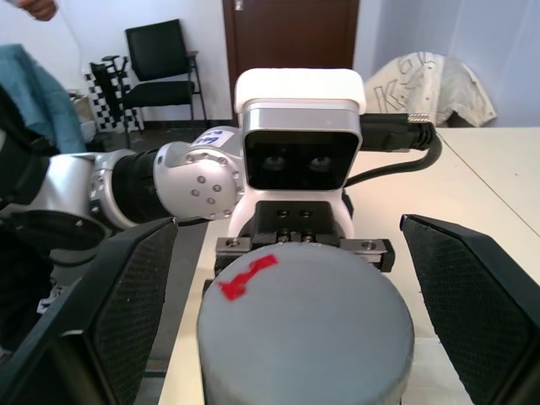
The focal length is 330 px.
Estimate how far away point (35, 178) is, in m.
0.235
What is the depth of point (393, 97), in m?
1.394
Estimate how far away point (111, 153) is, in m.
0.257
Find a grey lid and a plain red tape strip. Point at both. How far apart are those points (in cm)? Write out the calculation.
Grey lid: at (317, 332), depth ~ 7.1 cm
Plain red tape strip: at (233, 290), depth ~ 8.1 cm
Difference across the image ~ 2.0 cm
Depth difference = 8.1 - 7.1 = 1.0 cm
Straight-line distance = sqrt(difference across the image**2 + depth difference**2) = sqrt(2.0**2 + 1.0**2) = 2.2 cm
